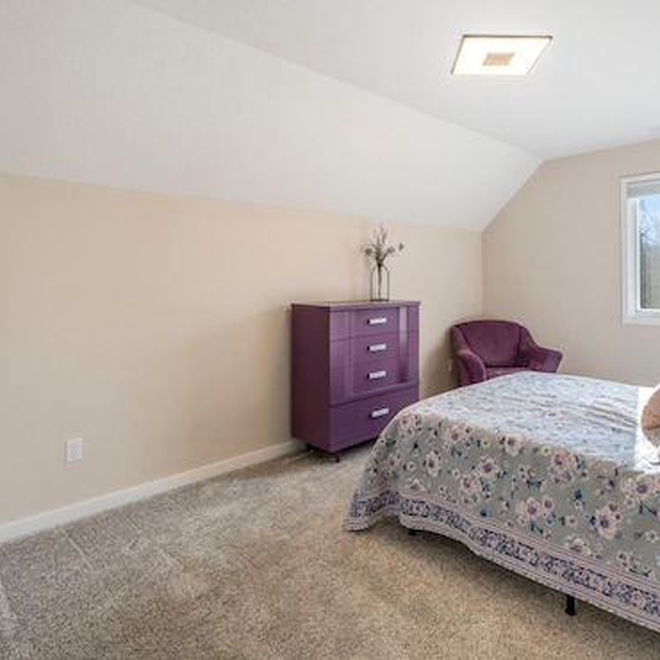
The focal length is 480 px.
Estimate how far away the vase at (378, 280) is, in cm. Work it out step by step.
Edges: (379, 264), (379, 301)
True span: about 32.6 cm
Span in pixels = 301 - 264 = 37 px
Depth = focal length * true span / span in pixels = 480 * 32.6 / 37 = 422.9 cm
